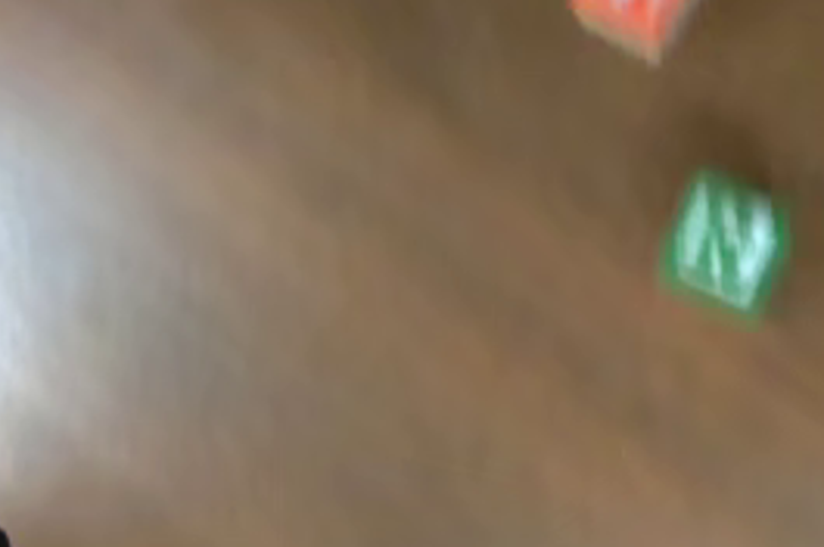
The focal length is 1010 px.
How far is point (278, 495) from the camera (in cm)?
35.0
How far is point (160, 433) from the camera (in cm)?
36.0
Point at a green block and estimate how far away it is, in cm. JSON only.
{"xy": [726, 250], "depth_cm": 29.0}
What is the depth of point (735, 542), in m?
0.318
